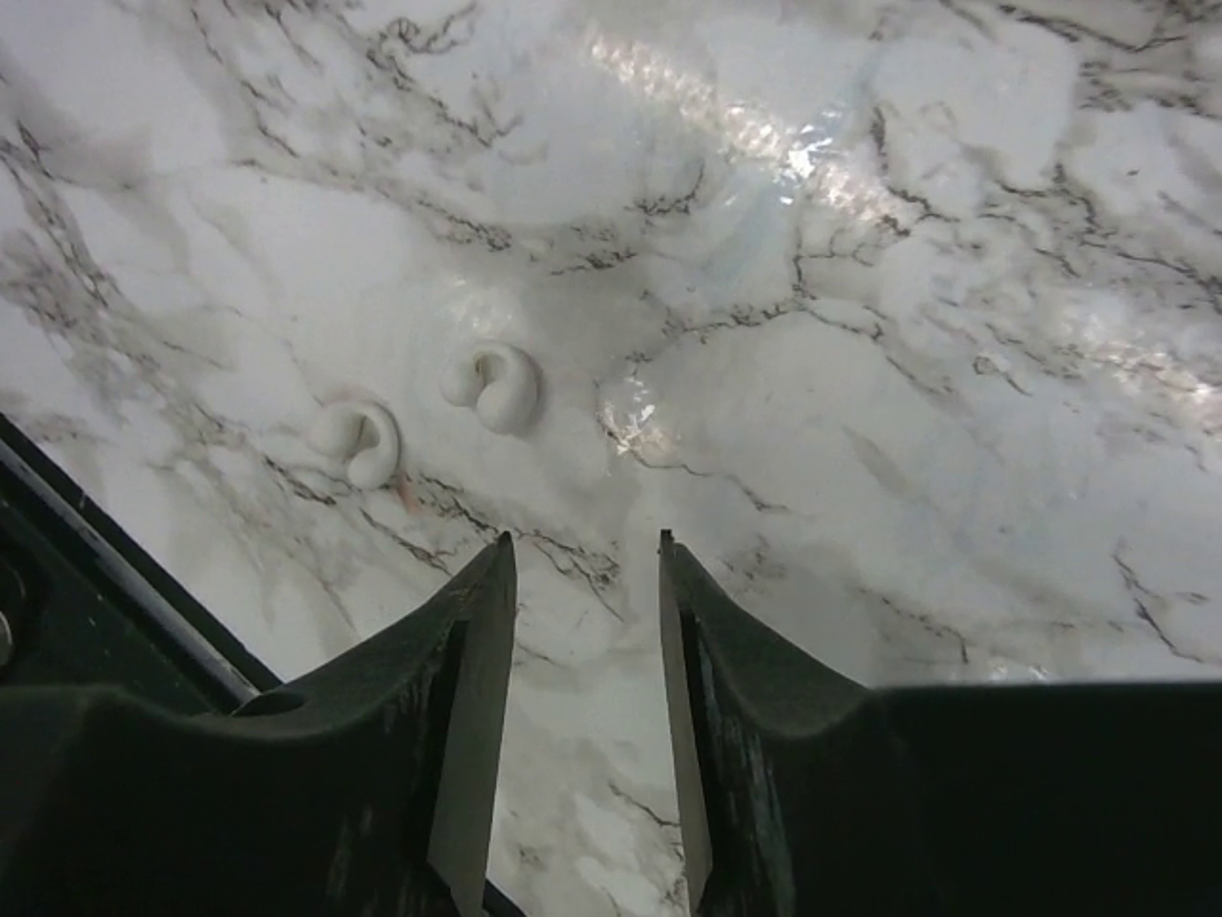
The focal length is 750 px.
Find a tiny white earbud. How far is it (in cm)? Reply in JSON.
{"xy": [358, 430], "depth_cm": 22.6}
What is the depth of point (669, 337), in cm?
19.1
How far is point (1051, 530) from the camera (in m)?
0.17
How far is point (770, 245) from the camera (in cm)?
17.8
